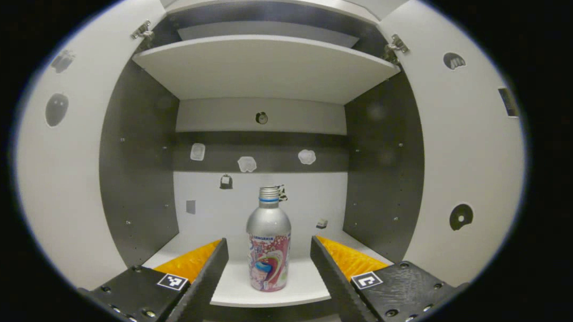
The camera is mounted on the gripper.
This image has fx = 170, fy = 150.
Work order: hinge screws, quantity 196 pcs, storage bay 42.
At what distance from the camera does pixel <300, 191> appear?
Approx. 427 mm.
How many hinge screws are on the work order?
The work order lists 196 pcs of hinge screws.
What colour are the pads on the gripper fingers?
The pads on the gripper fingers are orange.
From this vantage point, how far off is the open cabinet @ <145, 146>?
Approx. 234 mm.
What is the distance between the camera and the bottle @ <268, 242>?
Approx. 182 mm.
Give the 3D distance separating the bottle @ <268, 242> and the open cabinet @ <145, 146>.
Approx. 287 mm.
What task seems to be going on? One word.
Grasping
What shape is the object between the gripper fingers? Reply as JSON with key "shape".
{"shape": "cylindrical"}
